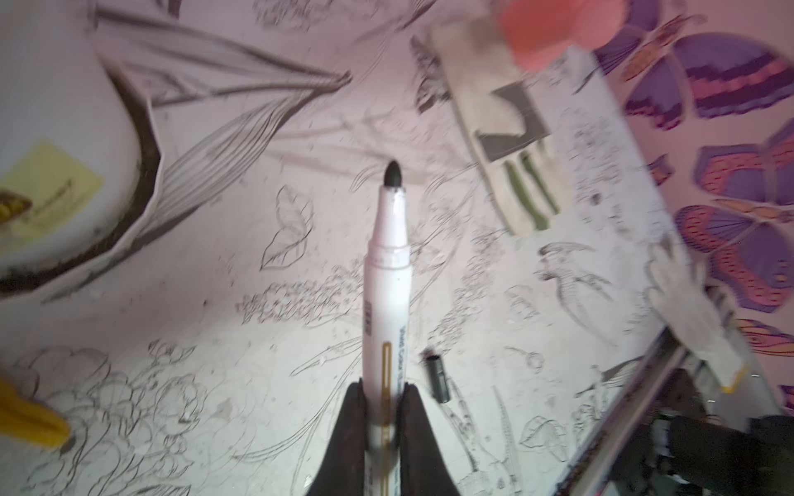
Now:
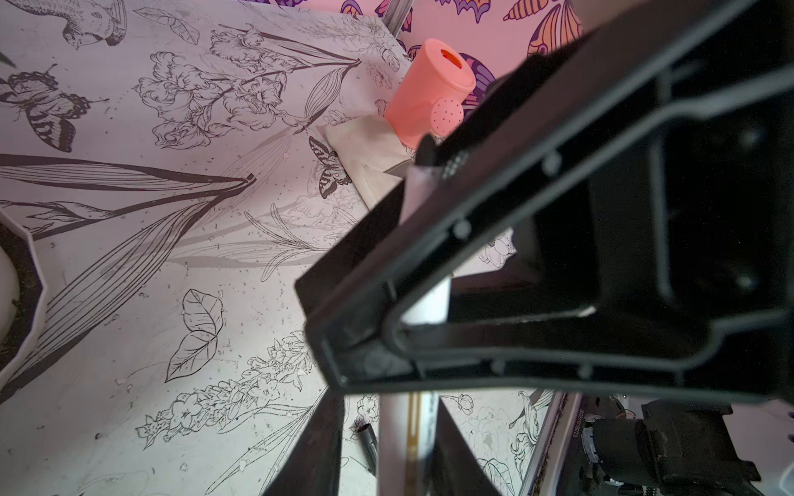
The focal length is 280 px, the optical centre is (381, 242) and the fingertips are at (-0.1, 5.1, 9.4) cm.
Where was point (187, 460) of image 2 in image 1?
[277, 343]
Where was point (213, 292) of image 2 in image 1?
[305, 193]
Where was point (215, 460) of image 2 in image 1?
[300, 349]
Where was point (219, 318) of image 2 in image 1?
[309, 221]
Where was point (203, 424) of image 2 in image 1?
[291, 315]
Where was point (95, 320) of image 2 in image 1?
[202, 198]
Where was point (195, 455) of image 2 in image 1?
[283, 340]
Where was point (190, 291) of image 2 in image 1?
[284, 187]
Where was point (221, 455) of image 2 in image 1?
[304, 346]
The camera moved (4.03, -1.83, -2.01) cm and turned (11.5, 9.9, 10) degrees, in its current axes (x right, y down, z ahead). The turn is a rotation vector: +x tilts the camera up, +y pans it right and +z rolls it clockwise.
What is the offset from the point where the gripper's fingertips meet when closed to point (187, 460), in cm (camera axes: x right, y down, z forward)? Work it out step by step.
Match in image 1: (277, 343)
Lens distortion: small
Without the rotation = (277, 343) rotated by (-11.5, -9.9, -10) degrees = (231, 450)
Shift in x = 231 − 187 = 44 px
Pixels from centre = 231 − 381 = -150 px
Depth = (focal length × move right − pixels from centre × move ahead) ÷ shift = (280 × 4.03 − (-150) × (-2.01)) ÷ 44 = (1128.4 − 301.5) ÷ 44 = 826.9 ÷ 44 = 18.8 cm
Right of the camera ≈ -13.0 cm
Down from the camera ≈ 13.8 cm
Offset = (right, down, depth) − fingertips = (-13.0, 13.8, 18.8) − (-0.1, 5.1, 9.4) = (-12.9, 8.7, 9.4) cm
Would the fingertips close on that exact spot? no
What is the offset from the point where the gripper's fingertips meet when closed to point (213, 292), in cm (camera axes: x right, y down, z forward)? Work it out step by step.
Match in image 1: (305, 193)
Lens distortion: small
Without the rotation = (305, 193) rotated by (-11.5, -9.9, -10) degrees = (248, 267)
Shift in x = 248 − 213 = 35 px
Pixels from centre = 248 − 381 = -133 px
Depth = (focal length × move right − pixels from centre × move ahead) ÷ shift = (280 × 4.03 − (-133) × (-2.01)) ÷ 35 = (1128.4 − 267.33) ÷ 35 = 861.07 ÷ 35 = 24.6 cm
Right of the camera ≈ -14.7 cm
Down from the camera ≈ 4.2 cm
Offset = (right, down, depth) − fingertips = (-14.7, 4.2, 24.6) − (-0.1, 5.1, 9.4) = (-14.6, -0.9, 15.2) cm
Would the fingertips close on that exact spot? no
